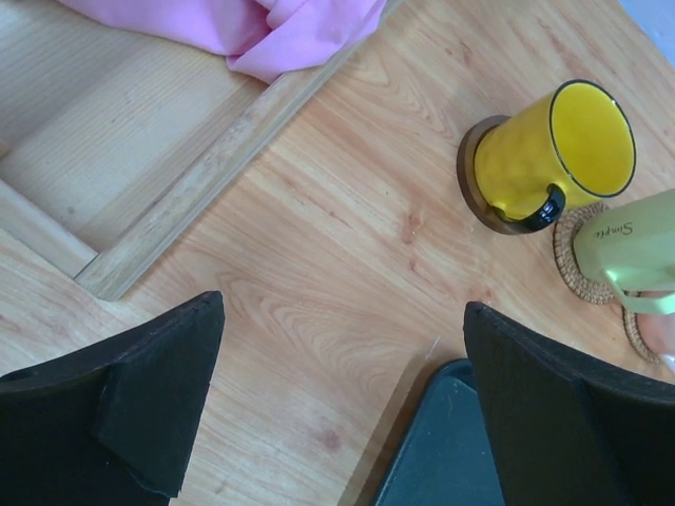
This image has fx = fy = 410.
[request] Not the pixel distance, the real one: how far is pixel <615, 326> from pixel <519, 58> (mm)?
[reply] around 285 millimeters
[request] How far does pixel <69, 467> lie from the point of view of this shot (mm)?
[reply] around 68 millimeters
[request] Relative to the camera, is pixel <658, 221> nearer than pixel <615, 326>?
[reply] yes
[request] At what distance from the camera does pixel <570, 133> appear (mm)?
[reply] around 337 millimeters
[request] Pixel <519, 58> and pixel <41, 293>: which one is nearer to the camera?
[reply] pixel <41, 293>
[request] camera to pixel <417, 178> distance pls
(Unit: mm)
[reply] around 338 millimeters
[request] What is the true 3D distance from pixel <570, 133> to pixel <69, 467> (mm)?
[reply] around 382 millimeters
